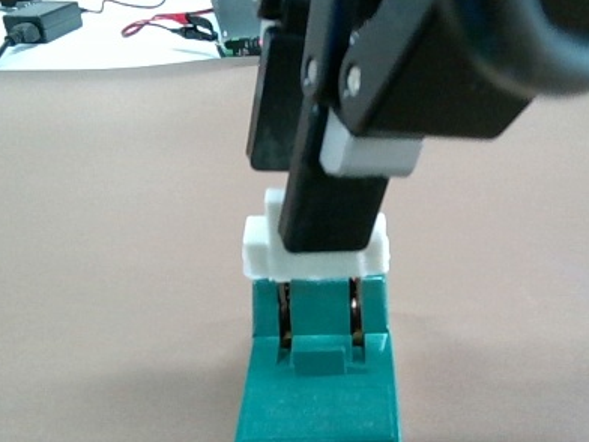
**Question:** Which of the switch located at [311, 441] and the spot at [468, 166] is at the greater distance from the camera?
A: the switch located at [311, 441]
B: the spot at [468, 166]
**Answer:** B: the spot at [468, 166]

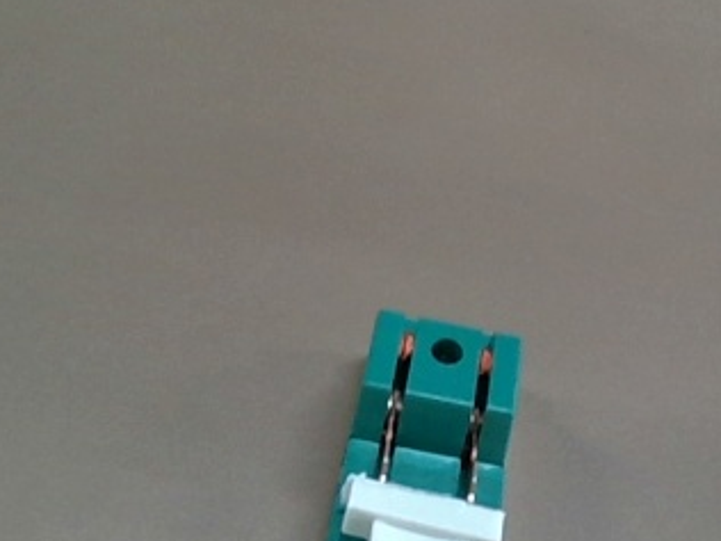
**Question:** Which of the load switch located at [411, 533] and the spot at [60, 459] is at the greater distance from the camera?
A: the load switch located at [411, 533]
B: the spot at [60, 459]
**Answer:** B: the spot at [60, 459]

